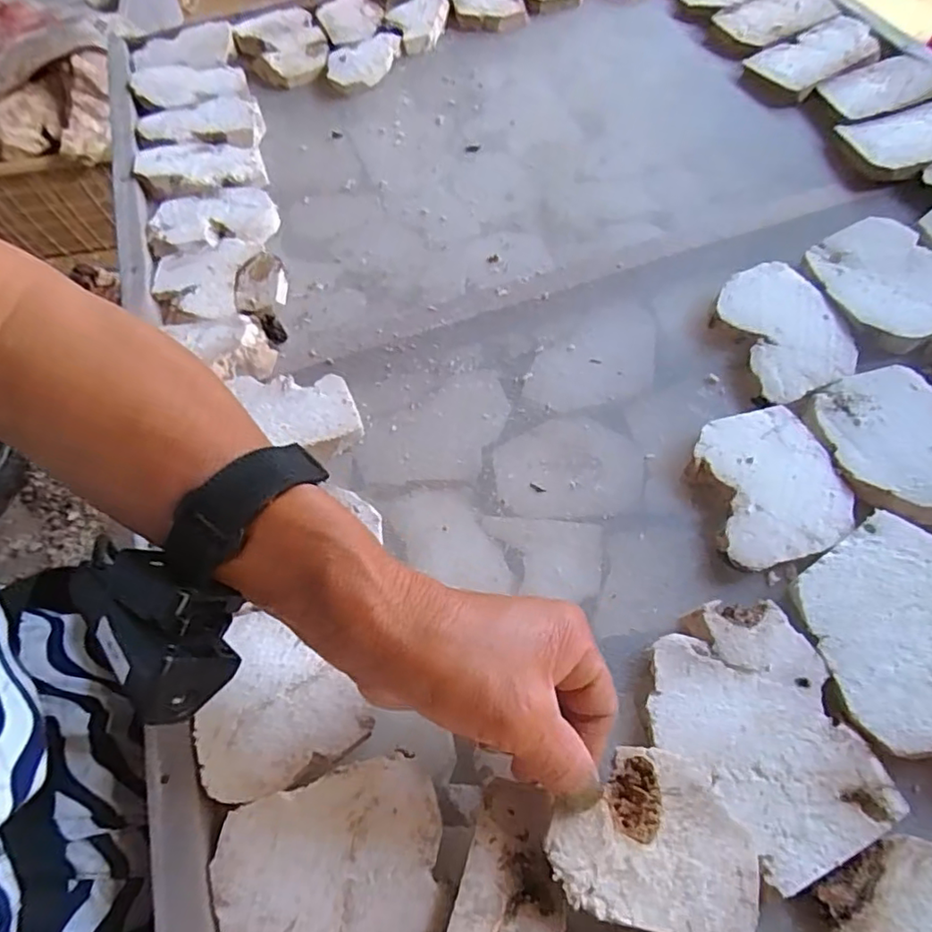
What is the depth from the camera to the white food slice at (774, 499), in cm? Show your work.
Edge pixels: (750, 411), (802, 559)
Real span across the view ≈ 8.9 cm
Apparent span = sqrt((802 - 750)^2 + (559 - 411)^2) = 157 px
Focal length ≈ 590 px
Depth = focal length * real span / apparent span = 590 * 8.9 / 157 = 33.4 cm
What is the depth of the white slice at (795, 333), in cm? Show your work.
Edge pixels: (750, 268), (820, 389)
Real span across the view ≈ 9.0 cm
Apparent span = sqrt((820 - 750)^2 + (389 - 268)^2) = 140 px
Depth = focal length * real span / apparent span = 590 * 9.0 / 140 = 37.9 cm
